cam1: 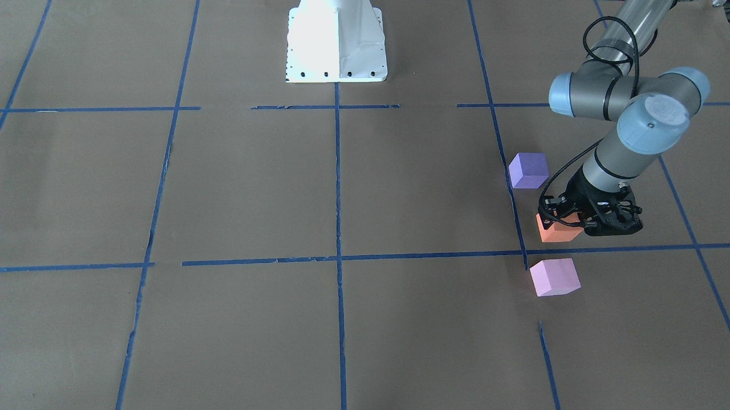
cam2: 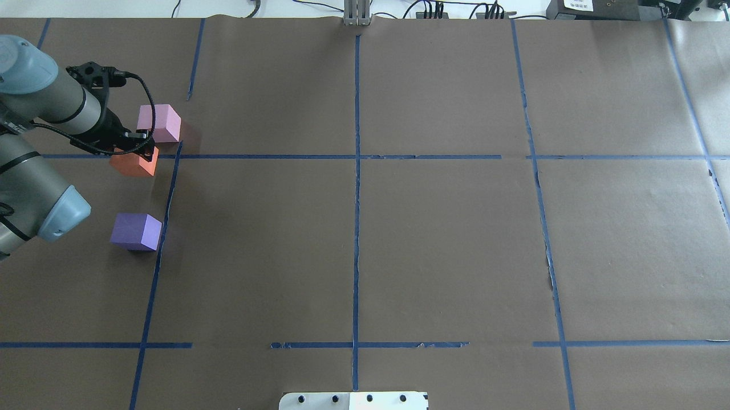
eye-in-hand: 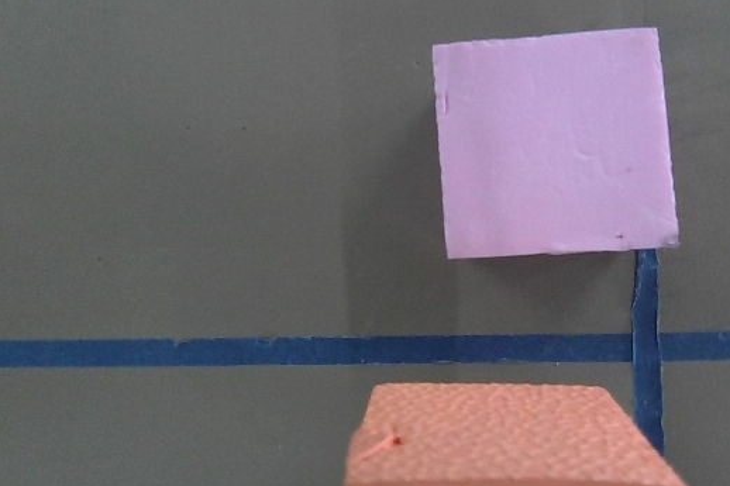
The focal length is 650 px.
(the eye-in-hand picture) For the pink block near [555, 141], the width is 6.2 cm.
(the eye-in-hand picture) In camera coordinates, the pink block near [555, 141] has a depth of 17.8 cm.
